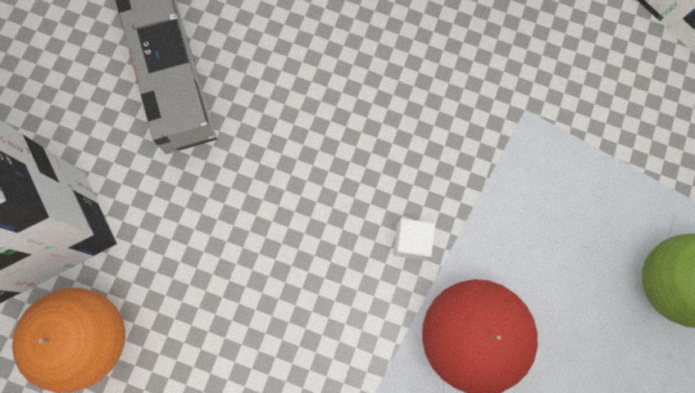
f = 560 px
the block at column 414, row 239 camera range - 410 mm
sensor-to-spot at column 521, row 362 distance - 356 mm
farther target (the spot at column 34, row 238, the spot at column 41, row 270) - The spot at column 41, row 270
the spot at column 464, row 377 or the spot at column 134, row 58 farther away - The spot at column 134, row 58
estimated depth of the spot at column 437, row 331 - 367 mm
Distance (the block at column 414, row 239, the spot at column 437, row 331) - 72 mm
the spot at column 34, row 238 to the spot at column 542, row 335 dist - 354 mm
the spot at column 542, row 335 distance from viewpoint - 424 mm
